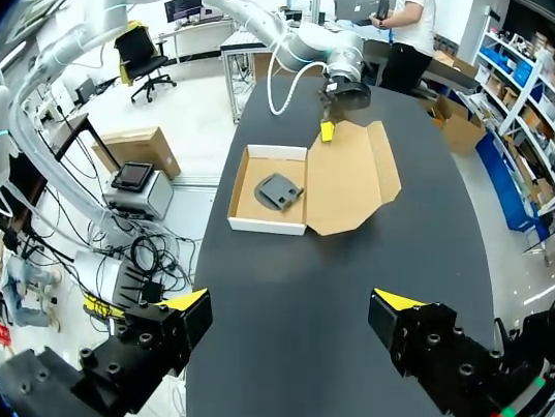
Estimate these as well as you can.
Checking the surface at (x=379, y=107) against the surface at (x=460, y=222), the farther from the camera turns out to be the surface at (x=379, y=107).
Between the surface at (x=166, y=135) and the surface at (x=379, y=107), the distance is 181.6 cm.
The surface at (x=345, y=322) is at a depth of 32.8 cm.
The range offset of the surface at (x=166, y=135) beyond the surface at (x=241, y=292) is 141.0 cm.
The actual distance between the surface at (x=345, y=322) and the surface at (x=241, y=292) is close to 19.2 cm.
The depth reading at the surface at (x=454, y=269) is 35.9 cm.
